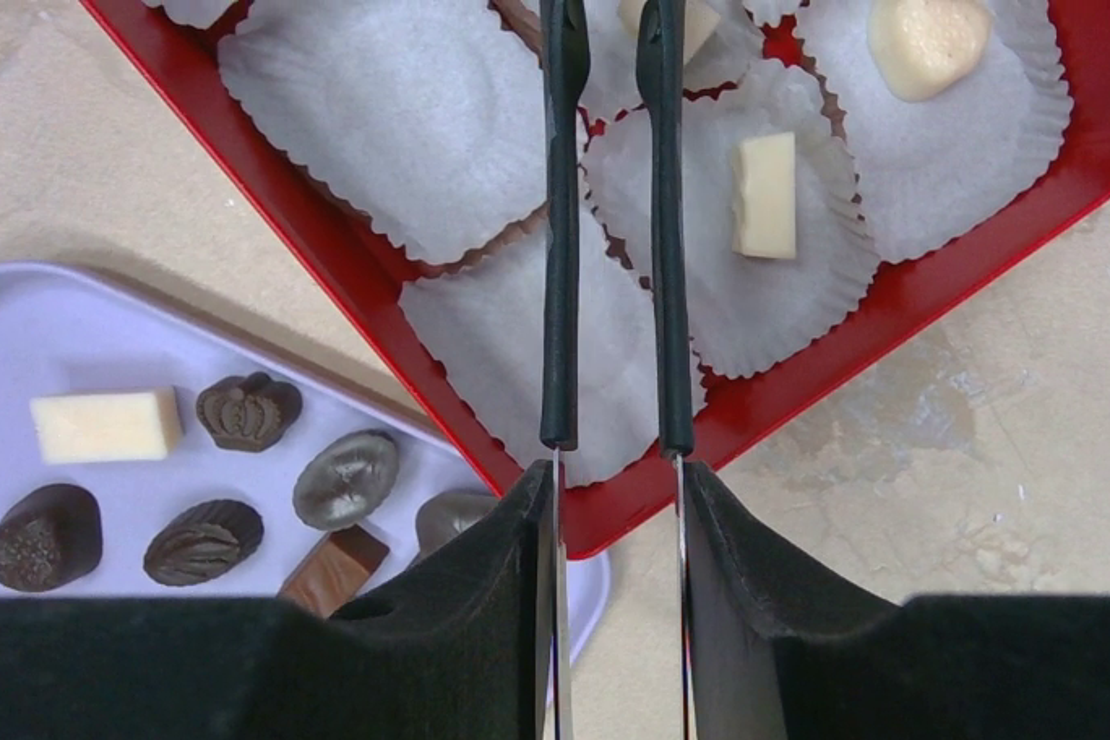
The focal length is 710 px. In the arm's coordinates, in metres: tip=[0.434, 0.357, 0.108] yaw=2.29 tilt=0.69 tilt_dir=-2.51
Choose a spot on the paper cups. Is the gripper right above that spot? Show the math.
Paper cups: pixel (400, 114)
Where the gripper would land: (604, 392)
Error right in the picture ≈ -0.060 m
Error up in the picture ≈ 0.086 m
Picture right, in the arm's axes = (cos(yaw), sin(yaw)) = (cos(2.29), sin(2.29)) = (-0.659, 0.752)
Picture up, in the arm's axes = (-sin(yaw), cos(yaw)) = (-0.752, -0.659)
Move = error right × picture right + error up × picture up = -0.060 × (-0.659, 0.752) + 0.086 × (-0.752, -0.659) = (-0.025, -0.102) m
New position = tip + move = (0.434, 0.357) + (-0.025, -0.102) = (0.409, 0.255) m
Distance to move = √((-0.025)² + (-0.102)²) = 0.105 m
Lined up (within 0.02 m)? 0.105 ≥ 0.02, so no
